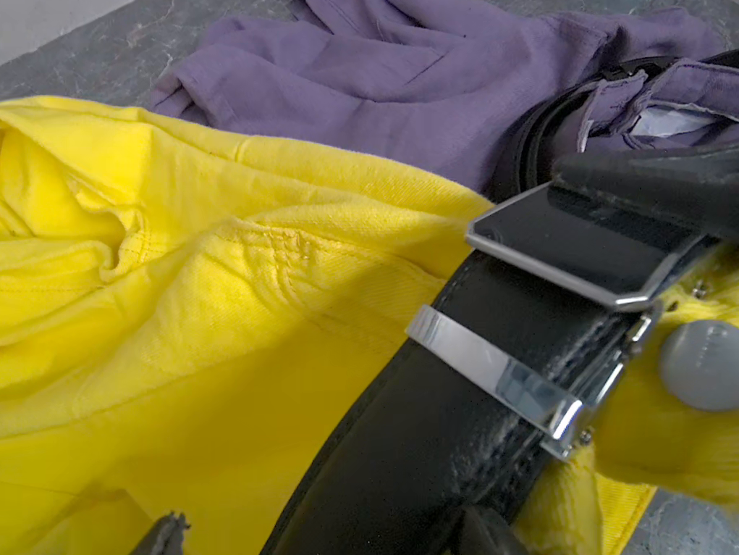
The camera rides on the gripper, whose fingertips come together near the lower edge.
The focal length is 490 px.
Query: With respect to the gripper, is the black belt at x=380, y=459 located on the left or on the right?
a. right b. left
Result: a
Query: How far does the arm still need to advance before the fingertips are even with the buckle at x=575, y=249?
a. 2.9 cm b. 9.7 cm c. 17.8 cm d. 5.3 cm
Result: a
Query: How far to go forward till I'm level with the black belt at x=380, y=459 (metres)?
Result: 0.010 m.
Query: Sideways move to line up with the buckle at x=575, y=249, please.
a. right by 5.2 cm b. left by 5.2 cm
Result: a
